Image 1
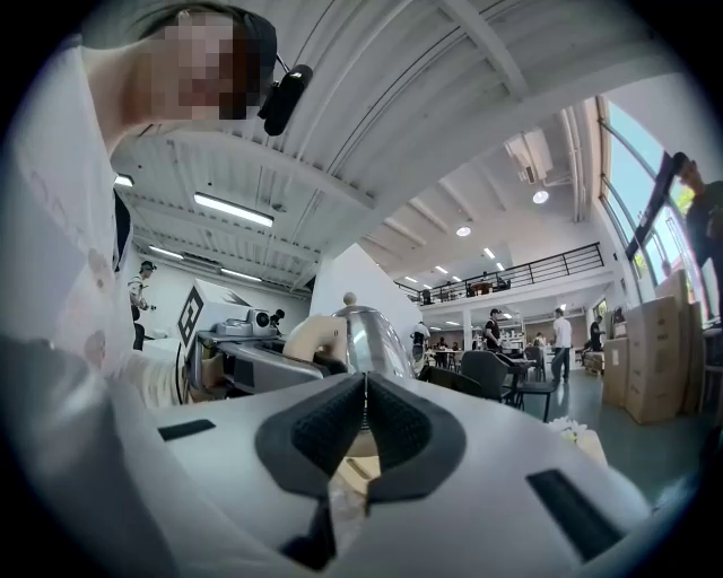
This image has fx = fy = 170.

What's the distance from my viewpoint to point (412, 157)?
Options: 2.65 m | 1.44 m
1.44 m
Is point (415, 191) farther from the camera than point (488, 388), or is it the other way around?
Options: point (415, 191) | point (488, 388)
point (415, 191)
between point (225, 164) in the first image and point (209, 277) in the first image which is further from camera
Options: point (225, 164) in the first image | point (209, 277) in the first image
point (209, 277) in the first image
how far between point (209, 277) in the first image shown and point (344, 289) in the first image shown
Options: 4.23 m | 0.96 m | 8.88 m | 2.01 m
4.23 m
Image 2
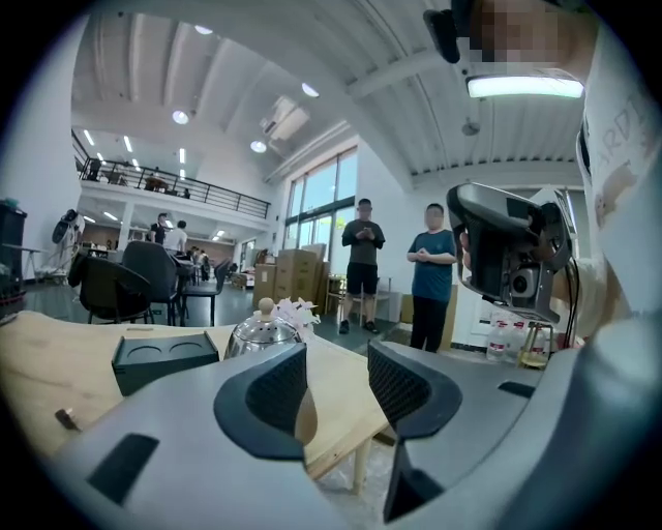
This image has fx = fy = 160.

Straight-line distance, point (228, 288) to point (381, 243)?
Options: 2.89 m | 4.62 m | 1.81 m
4.62 m
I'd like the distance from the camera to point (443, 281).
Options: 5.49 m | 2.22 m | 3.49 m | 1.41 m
1.41 m
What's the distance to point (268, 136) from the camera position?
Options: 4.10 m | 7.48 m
4.10 m
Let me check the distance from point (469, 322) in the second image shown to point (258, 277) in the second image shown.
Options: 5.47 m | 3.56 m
3.56 m
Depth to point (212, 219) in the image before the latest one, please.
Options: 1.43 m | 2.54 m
2.54 m
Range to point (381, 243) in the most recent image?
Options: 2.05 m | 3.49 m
2.05 m
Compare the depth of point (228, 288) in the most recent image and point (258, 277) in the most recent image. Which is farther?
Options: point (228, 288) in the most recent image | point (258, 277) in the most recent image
point (228, 288) in the most recent image
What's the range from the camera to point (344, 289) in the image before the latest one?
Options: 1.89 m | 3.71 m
3.71 m
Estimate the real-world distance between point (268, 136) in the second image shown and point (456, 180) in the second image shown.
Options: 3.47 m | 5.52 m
5.52 m
